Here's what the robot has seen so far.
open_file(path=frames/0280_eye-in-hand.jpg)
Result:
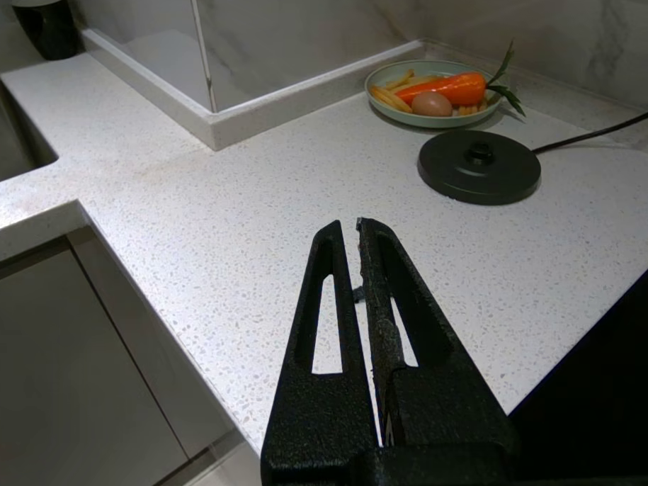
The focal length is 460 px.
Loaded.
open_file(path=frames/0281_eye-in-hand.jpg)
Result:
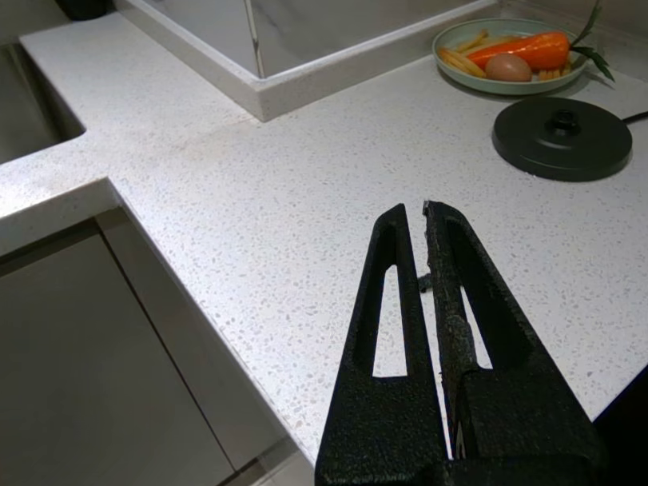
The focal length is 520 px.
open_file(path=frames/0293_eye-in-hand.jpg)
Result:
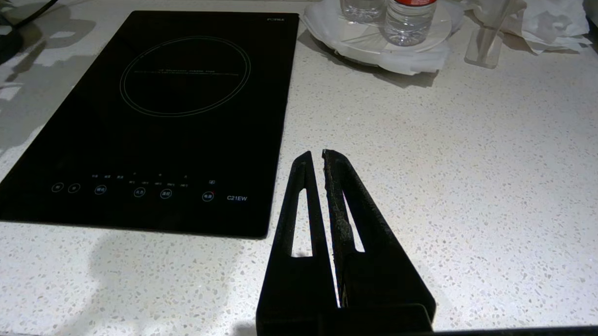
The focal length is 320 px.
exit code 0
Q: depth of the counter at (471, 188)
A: 34.6 centimeters.
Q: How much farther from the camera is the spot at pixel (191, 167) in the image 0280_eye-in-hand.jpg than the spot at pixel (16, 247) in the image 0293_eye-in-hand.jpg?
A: 26.7 centimeters.
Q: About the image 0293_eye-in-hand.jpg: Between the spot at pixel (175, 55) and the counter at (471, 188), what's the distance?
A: 45.3 centimeters.
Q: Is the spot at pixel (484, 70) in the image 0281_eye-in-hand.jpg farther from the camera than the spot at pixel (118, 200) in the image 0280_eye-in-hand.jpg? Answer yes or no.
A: Yes.
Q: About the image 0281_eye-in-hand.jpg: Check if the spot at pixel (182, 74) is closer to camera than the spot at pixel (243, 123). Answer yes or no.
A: No.
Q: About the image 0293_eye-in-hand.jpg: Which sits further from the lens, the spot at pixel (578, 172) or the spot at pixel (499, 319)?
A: The spot at pixel (578, 172).
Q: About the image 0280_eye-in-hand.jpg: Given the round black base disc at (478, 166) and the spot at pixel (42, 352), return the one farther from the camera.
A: The spot at pixel (42, 352).
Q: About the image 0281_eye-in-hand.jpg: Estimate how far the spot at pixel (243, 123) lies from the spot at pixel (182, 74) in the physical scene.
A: 16.8 centimeters.
